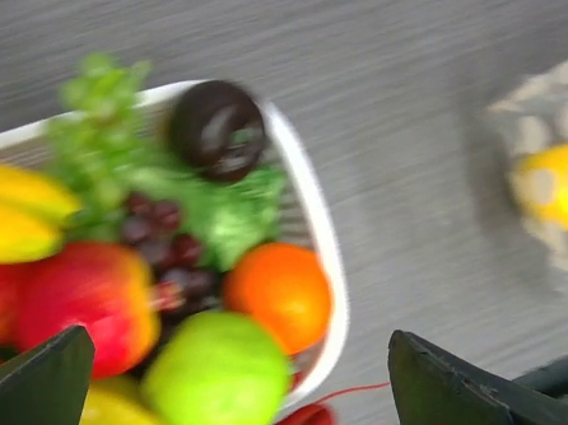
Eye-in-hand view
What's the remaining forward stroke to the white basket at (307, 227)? approx. 0.174 meters
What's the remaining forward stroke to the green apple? approx. 0.040 meters
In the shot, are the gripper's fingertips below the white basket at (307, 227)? yes
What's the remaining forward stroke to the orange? approx. 0.114 meters
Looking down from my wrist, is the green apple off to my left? yes
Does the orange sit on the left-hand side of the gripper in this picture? no
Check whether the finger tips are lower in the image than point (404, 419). no
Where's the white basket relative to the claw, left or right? right
